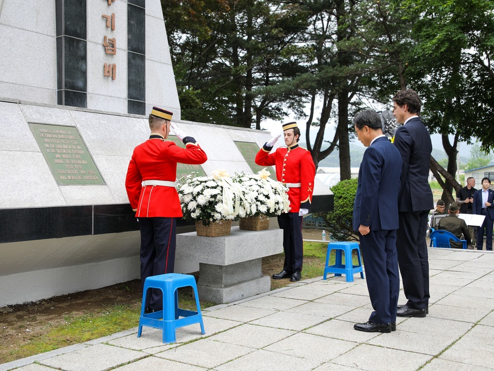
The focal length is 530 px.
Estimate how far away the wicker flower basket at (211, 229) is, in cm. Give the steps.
Endpoints: (195, 228), (230, 228)
True size: about 35.9 cm
Apparent size = 230 - 195 = 35 px
Distance = focal length * true size / apparent size = 530 * 35.9 / 35 = 543.6 cm
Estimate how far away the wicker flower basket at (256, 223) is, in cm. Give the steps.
Endpoints: (239, 225), (269, 222)
True size: about 34.1 cm
Apparent size = sqrt((269 - 239)^2 + (225 - 222)^2) = 30 px
Distance = focal length * true size / apparent size = 530 * 34.1 / 30 = 602.4 cm
